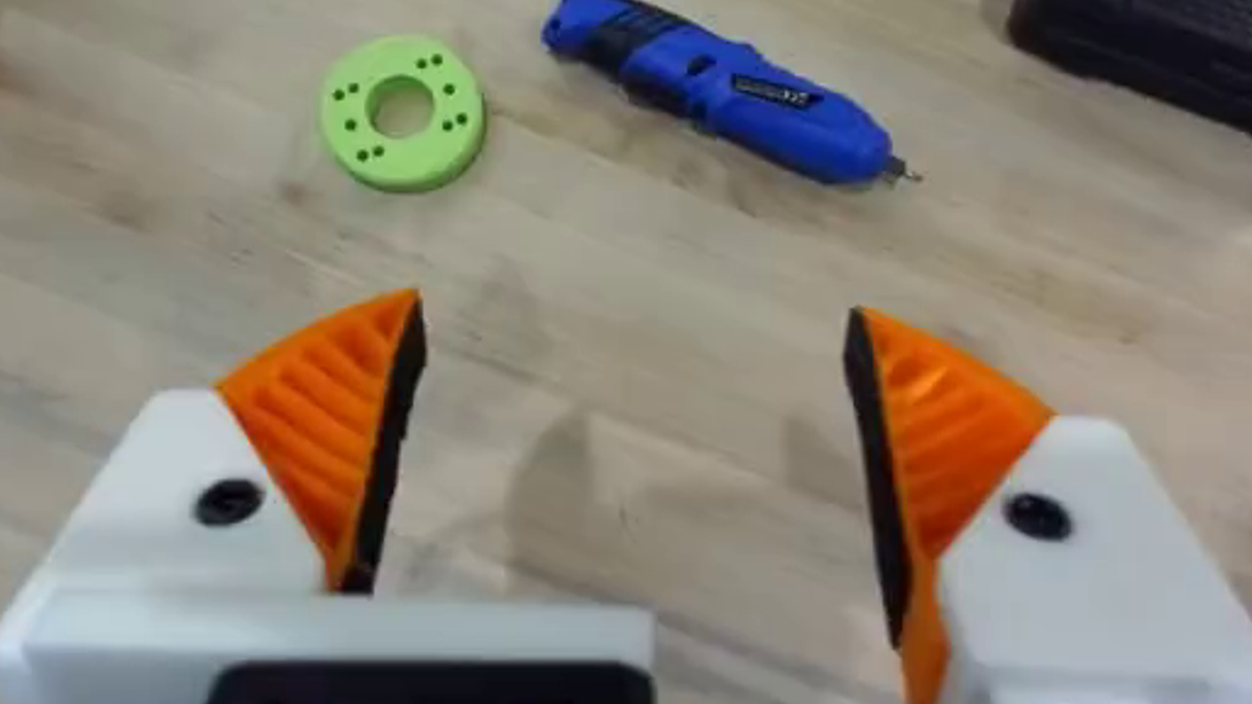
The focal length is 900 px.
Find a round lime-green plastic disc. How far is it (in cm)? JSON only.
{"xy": [407, 165], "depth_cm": 48.9}
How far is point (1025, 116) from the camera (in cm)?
54.1
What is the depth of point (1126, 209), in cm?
53.1
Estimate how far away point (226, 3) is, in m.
0.525
